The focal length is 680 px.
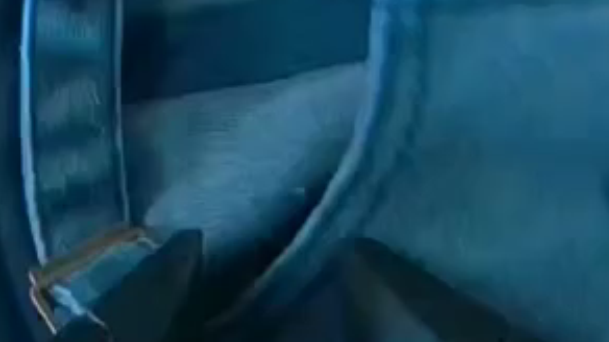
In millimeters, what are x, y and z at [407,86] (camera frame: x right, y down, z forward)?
(14, -12, 100)

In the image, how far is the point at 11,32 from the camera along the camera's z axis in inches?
4.33

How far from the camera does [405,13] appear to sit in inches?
3.89

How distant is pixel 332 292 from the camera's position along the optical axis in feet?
0.334

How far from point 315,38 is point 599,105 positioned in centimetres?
4.3

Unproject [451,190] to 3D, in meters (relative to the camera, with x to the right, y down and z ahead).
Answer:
(0.021, 0.003, 0.102)

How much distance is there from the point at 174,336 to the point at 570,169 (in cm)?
6.4

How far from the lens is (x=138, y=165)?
0.106 metres

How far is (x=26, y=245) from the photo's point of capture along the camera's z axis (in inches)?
4.25

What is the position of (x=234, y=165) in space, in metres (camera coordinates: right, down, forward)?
(-0.011, -0.001, 0.103)

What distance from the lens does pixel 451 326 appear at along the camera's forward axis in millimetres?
77

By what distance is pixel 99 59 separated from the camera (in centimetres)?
10.6

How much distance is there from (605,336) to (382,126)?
0.149ft

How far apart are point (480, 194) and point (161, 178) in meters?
0.048

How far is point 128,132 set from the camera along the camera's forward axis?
0.352ft

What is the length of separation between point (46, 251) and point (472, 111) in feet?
0.221

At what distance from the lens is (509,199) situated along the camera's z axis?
0.336ft

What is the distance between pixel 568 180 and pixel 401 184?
0.97 inches
